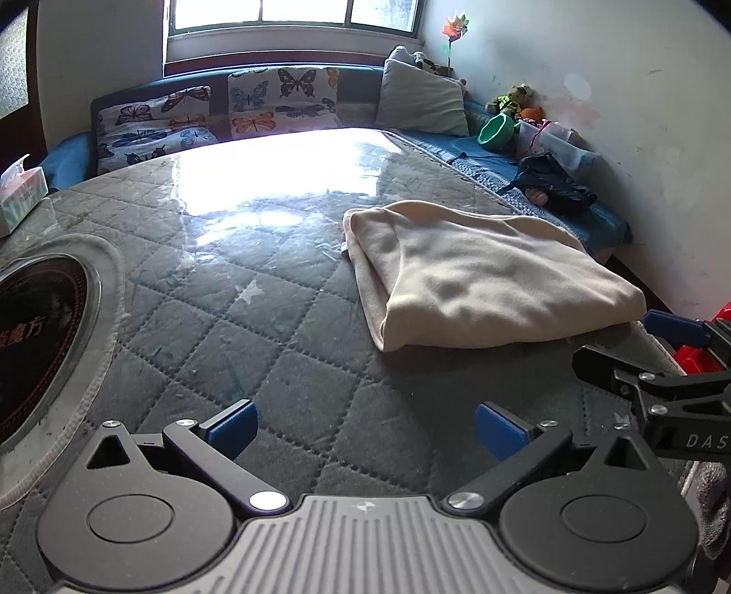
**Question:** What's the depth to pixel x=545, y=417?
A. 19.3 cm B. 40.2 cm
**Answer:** A.

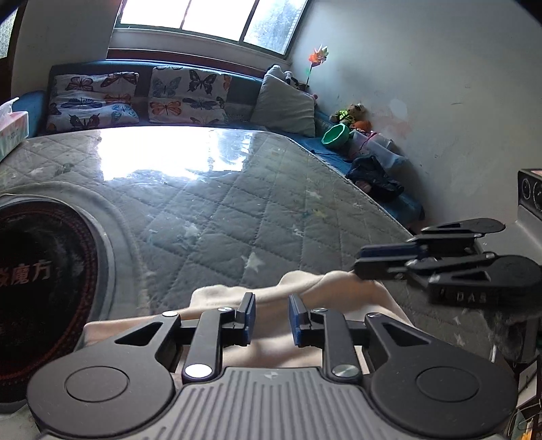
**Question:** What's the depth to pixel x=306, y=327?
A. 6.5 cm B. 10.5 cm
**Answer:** B.

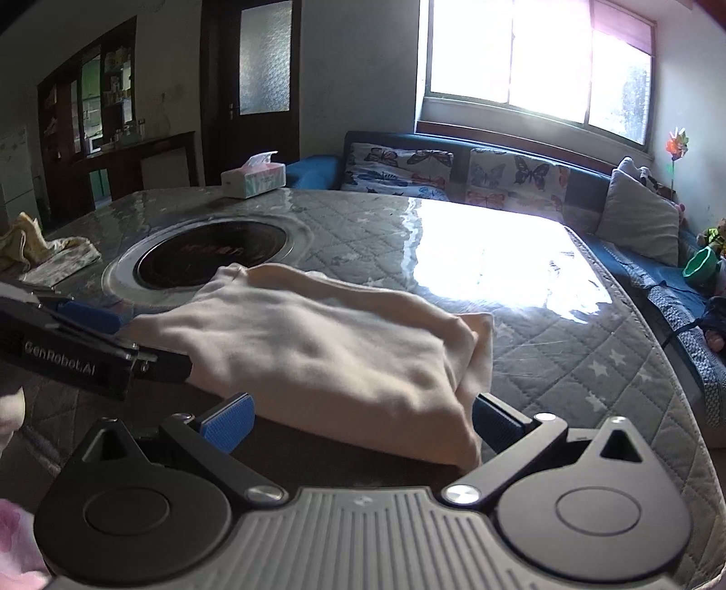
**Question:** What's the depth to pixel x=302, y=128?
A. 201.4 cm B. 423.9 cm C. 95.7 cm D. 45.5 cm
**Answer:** A.

